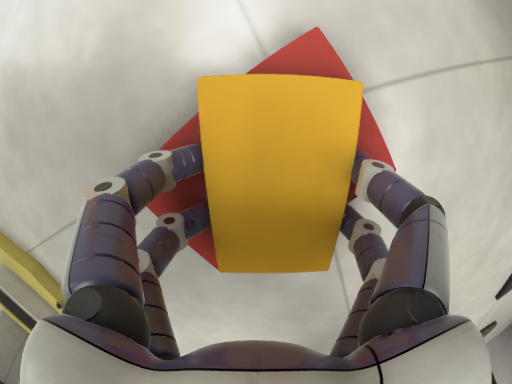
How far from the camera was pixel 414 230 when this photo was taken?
0.079m

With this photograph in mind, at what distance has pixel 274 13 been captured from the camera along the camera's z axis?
16.6 centimetres

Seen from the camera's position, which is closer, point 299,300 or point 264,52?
point 264,52

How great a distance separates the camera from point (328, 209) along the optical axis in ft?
0.613

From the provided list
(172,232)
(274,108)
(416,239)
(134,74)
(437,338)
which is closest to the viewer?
(437,338)

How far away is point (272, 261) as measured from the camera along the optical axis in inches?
8.56

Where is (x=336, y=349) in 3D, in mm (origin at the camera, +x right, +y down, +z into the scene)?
(43, 83, 92)

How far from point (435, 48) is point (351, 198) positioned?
8.50 inches

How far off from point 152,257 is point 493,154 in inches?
19.41

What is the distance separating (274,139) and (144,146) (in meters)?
0.161

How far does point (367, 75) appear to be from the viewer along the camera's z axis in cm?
19.1

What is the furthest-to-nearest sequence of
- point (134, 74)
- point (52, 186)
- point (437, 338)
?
point (52, 186) → point (134, 74) → point (437, 338)

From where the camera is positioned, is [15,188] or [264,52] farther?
[15,188]

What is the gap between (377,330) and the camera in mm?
48

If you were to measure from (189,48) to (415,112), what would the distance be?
25.9 centimetres

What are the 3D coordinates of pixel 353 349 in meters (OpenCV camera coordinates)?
(0.049, 0.079, 0.085)

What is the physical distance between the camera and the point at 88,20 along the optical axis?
0.500 ft

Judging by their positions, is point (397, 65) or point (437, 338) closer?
point (437, 338)

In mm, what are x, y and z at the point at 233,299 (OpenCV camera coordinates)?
(-40, 191, 364)

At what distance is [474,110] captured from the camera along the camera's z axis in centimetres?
19.2

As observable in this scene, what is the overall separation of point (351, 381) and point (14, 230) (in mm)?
700

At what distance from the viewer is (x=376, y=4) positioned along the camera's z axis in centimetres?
15.0

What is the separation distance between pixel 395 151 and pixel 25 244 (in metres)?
0.788
